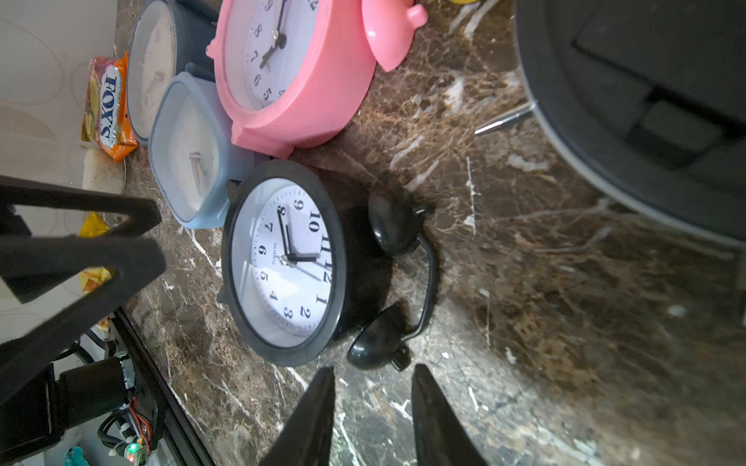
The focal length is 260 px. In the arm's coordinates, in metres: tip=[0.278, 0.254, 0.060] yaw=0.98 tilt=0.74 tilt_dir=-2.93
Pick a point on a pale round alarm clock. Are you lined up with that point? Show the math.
Pale round alarm clock: pixel (293, 52)
Spot straight below the gripper: (425, 336)
Offset right in the picture: about -0.069 m
Offset up in the picture: about 0.149 m
Picture right, in the arm's axes = (cos(yaw), sin(yaw)) = (cos(0.98), sin(0.98)) = (0.557, 0.830)
Picture up, in the arm's axes = (-sin(yaw), cos(yaw)) = (-0.830, 0.557)
Move = offset right * picture right + offset up * picture up = -0.069 * (0.557, 0.830) + 0.149 * (-0.830, 0.557) = (-0.162, 0.026) m
New position = tip + move = (0.278, 0.254) + (-0.162, 0.026) = (0.116, 0.280) m
Length of the move = sqrt((-0.162)^2 + 0.026^2) = 0.164 m
Lined up (within 0.02 m)? 0.164 >= 0.02, so no
